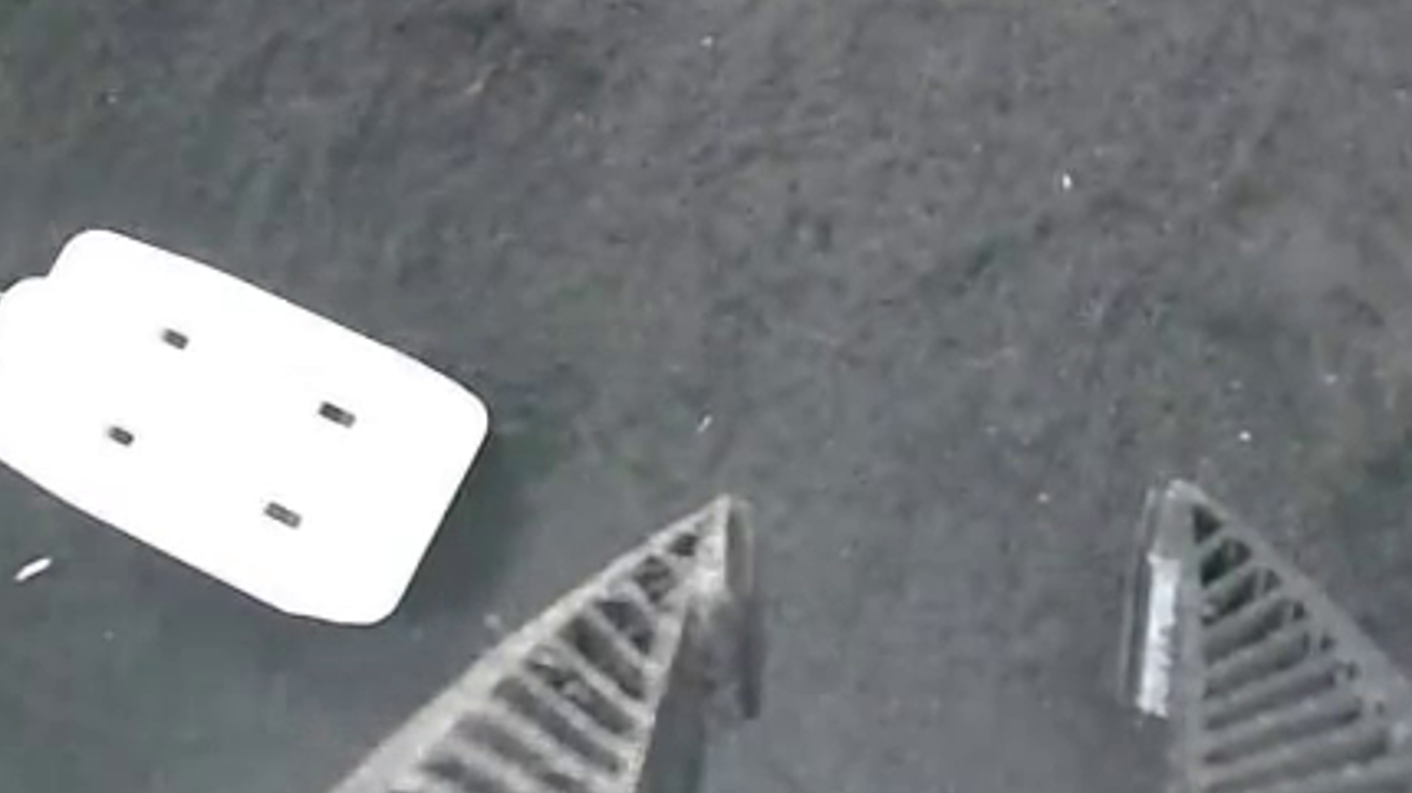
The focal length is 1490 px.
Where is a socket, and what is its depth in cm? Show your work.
Position in the image: (225, 419)
Edge pixels: (89, 515), (212, 268)
Apparent size = sqrt((212 - 89)^2 + (515 - 268)^2) = 276 px
Actual size: about 3.0 cm
Depth = focal length * actual size / apparent size = 1490 * 3.0 / 276 = 16.2 cm
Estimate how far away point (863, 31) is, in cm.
18.9
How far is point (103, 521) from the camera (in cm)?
18.1
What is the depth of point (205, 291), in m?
0.17
